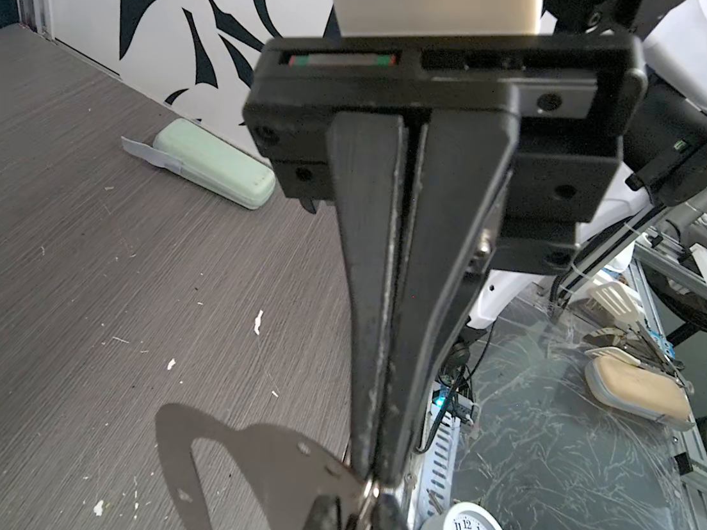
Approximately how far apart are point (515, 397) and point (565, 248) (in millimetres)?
536

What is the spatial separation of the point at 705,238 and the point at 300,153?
1355 mm

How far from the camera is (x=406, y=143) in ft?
0.337

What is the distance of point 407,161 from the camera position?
10.3cm

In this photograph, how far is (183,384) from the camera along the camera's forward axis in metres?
0.447

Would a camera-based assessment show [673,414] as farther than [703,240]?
No

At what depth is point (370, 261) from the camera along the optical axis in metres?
0.097

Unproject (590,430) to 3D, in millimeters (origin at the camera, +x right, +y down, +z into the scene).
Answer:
(350, 230, 630)

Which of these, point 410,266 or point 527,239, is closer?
point 410,266

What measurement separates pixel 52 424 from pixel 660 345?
3.155 feet

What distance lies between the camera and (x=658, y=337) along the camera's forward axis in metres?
0.838

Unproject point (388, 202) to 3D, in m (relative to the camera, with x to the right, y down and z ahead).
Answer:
(0.008, -0.013, 0.097)

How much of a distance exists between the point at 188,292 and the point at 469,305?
0.455 meters

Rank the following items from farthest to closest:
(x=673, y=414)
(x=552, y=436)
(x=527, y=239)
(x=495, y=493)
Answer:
(x=673, y=414) > (x=552, y=436) > (x=495, y=493) > (x=527, y=239)

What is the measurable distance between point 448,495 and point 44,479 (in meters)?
0.395

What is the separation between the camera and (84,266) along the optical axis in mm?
487

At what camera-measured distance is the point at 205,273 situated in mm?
545

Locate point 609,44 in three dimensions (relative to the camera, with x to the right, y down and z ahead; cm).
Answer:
(6.1, -4.8, 10.3)

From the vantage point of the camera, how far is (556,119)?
113 millimetres

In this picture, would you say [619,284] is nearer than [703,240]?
Yes

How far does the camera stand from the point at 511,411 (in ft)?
1.948

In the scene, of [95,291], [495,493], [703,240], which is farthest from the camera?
[703,240]

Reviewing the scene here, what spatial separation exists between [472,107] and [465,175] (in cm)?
1.5
